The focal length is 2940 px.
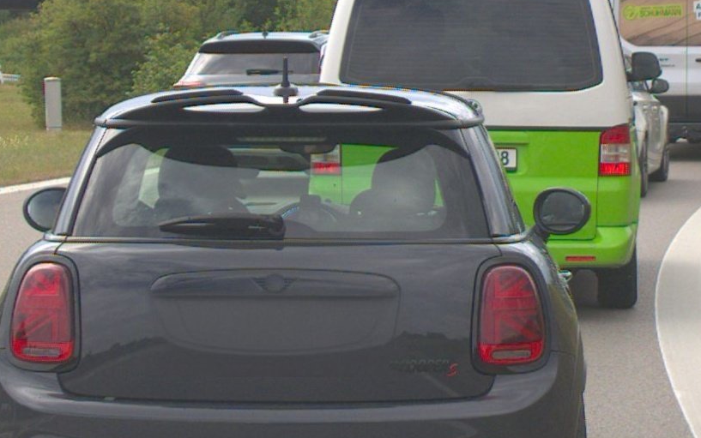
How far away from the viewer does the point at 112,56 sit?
69.5 m

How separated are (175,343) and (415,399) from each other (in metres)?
0.66

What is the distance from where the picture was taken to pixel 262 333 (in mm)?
7822

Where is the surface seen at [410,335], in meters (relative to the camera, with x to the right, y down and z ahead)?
(0.16, 0.31, 7.95)

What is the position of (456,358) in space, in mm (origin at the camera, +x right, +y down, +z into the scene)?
(284, 369, 7856)

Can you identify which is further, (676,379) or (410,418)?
(676,379)

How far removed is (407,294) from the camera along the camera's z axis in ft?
25.7

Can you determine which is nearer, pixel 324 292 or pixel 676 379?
pixel 324 292

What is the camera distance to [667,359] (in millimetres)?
14381

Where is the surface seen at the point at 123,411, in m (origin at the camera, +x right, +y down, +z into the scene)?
(-0.61, 0.51, 7.86)

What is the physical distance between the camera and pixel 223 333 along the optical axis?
7.93m

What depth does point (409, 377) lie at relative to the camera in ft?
26.1

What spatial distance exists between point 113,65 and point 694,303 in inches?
2070

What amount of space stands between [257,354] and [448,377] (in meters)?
0.51

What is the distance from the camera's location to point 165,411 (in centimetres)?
789

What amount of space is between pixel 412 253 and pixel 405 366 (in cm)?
36

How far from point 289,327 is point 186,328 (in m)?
0.28

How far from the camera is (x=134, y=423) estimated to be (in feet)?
25.8

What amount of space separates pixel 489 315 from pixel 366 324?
331 mm

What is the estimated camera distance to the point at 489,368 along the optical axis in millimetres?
7882
